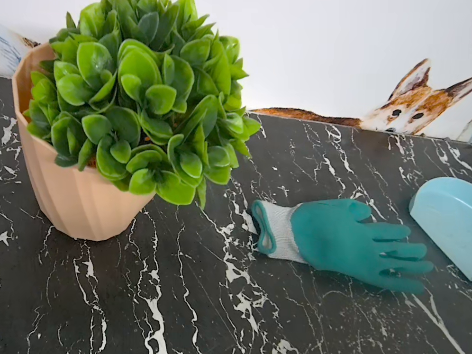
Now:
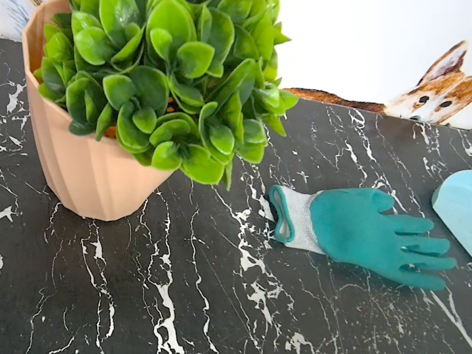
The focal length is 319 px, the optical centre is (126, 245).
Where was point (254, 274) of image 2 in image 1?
[240, 285]
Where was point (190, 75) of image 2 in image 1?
[159, 112]
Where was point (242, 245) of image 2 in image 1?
[227, 258]
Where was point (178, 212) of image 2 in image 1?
[165, 230]
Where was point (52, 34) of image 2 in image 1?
[38, 80]
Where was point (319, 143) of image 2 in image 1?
[297, 158]
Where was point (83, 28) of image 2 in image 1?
[64, 74]
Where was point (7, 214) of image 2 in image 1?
[4, 239]
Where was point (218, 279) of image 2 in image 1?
[205, 291]
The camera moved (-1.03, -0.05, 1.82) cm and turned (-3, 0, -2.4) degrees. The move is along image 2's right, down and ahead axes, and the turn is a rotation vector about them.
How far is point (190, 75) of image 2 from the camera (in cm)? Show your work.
Same point in image 1: (159, 112)
Lens distortion: small, but non-square pixels can throw off triangulation
Estimated depth ≈ 15.4 cm
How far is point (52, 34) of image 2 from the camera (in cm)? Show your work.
Same point in image 1: (38, 80)
Lens distortion: small, but non-square pixels can throw off triangulation
Estimated depth ≈ 18.0 cm
